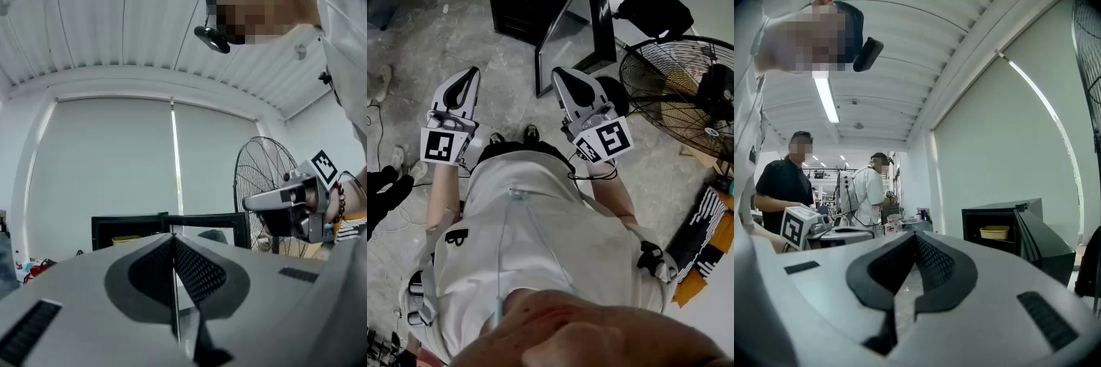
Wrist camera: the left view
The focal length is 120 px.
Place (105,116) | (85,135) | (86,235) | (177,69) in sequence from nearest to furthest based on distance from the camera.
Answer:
(86,235) < (85,135) < (105,116) < (177,69)

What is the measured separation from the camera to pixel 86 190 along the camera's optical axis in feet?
3.158

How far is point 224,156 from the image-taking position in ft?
5.257

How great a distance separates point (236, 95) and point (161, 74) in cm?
129.3

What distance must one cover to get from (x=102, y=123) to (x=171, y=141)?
2.880 feet

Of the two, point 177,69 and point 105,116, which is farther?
point 177,69

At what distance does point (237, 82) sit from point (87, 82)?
2266mm

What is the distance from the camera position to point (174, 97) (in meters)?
1.477

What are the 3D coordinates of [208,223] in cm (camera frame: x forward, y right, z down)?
(39.5, 8.4, 13.6)

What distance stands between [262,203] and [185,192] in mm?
1153

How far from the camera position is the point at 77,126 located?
101.5 cm

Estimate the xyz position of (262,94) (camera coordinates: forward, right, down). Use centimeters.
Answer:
(176.6, 157.2, -165.7)

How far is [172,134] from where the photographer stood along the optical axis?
4.606 feet

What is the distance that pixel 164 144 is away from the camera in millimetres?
1341

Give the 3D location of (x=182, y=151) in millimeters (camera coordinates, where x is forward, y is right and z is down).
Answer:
(1401, -6, -380)

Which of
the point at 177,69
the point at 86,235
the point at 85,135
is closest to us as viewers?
the point at 86,235

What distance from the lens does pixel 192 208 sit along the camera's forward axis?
1.306 m

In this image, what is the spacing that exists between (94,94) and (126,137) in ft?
2.885

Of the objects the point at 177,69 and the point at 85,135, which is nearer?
the point at 85,135

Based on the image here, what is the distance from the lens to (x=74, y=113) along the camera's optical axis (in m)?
1.010

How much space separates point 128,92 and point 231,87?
1.639 m

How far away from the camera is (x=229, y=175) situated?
156.6 cm
